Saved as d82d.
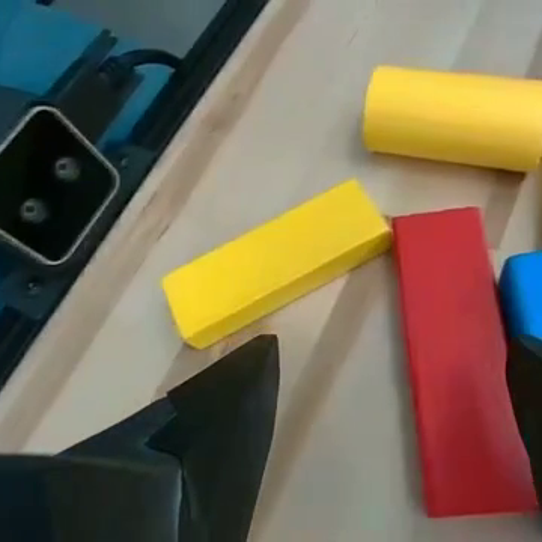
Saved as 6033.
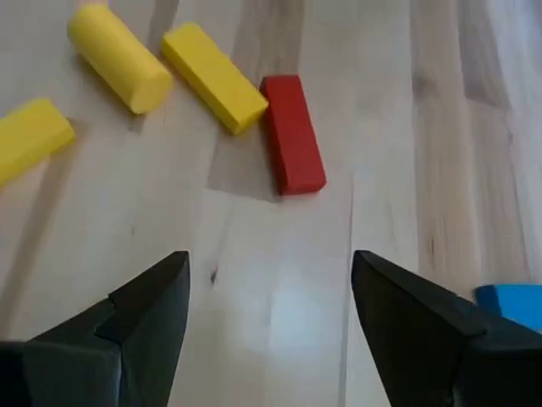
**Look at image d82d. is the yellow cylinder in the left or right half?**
right

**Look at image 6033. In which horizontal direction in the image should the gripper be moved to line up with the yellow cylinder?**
left

